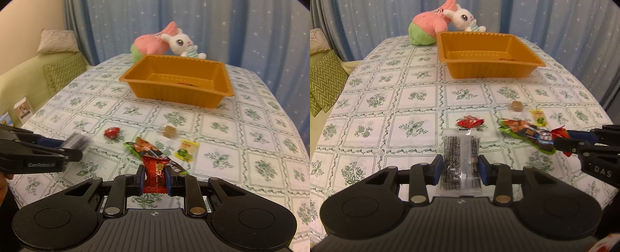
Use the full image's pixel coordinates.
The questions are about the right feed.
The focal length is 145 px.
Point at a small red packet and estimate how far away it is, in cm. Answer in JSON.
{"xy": [469, 122], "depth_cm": 23.3}
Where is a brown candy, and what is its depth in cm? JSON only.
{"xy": [516, 105], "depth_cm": 27.5}
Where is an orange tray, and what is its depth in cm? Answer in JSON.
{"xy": [490, 70], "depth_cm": 31.9}
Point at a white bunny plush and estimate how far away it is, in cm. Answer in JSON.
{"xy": [465, 20], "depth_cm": 45.1}
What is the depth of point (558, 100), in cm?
31.3
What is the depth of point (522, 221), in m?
0.044
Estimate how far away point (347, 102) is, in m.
0.275
